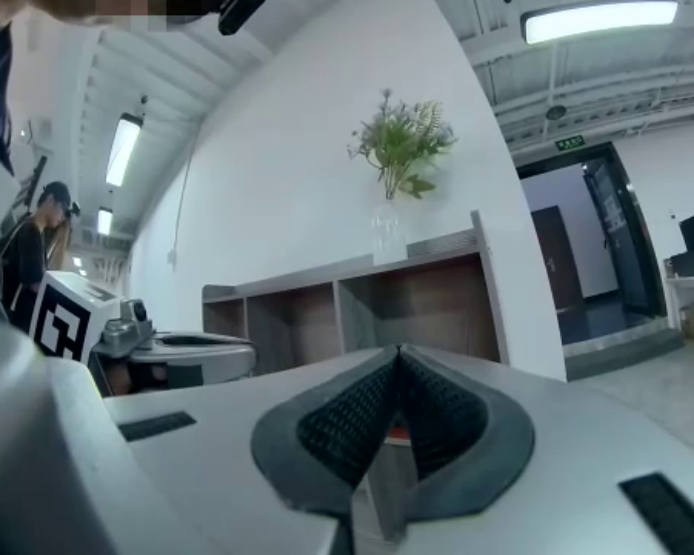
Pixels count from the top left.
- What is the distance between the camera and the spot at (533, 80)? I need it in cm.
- 113.9 centimeters.
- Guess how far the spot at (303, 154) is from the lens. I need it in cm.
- 72.6 centimeters.
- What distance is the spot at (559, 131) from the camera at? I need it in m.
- 1.664 meters.
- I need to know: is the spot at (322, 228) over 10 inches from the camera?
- Yes.
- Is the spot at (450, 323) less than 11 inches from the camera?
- No.
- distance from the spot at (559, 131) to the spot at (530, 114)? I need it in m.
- 0.830 meters.
